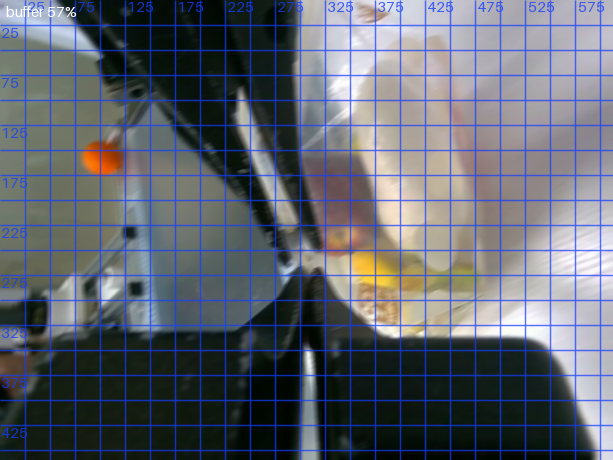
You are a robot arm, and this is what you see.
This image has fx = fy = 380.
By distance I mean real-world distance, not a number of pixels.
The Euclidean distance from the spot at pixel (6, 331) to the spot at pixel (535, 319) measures 31.3 inches.
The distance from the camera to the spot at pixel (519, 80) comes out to 11.0 inches.
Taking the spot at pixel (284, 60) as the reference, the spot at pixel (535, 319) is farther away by 5.8 inches.
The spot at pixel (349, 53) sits 15.1 inches from the camera.
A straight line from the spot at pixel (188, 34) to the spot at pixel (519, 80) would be 10.4 inches long.
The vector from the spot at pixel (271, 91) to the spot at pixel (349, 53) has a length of 11.9 inches.
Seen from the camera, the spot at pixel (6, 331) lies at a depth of 25.4 inches.
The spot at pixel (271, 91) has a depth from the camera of 4.7 inches.
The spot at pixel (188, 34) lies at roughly 4.2 inches from the camera.
